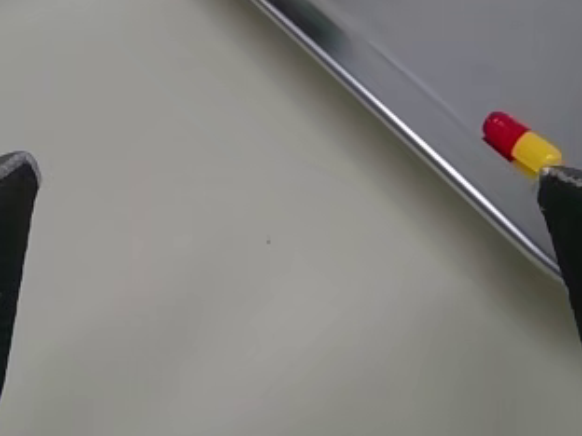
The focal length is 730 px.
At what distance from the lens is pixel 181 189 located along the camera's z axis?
0.601 feet

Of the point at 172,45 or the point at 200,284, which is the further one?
the point at 172,45

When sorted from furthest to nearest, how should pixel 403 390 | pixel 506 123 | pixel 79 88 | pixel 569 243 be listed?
pixel 79 88, pixel 506 123, pixel 403 390, pixel 569 243

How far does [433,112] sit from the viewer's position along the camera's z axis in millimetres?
157

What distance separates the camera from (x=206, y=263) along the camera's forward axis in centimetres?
16.9

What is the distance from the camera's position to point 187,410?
14.9 centimetres

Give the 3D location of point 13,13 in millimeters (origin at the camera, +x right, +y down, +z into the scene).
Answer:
(-94, -69, 233)

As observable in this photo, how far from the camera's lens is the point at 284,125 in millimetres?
191

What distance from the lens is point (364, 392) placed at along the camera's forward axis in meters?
0.148

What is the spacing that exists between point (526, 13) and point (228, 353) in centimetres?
12.6

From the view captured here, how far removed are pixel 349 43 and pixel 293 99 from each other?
28 millimetres

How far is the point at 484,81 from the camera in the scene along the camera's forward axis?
0.627 feet

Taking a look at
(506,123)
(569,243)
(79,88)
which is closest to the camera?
(569,243)

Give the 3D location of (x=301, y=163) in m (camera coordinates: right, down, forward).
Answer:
(0.002, -0.014, 0.183)

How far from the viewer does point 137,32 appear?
22.0 cm

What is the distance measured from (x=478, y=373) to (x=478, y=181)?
0.121 ft

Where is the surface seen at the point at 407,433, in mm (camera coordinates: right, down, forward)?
(21, 39, 142)

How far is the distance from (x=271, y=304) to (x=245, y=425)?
0.027 metres

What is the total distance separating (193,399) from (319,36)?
8.9 centimetres

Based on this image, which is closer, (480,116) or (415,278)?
(415,278)

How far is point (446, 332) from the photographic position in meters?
0.153
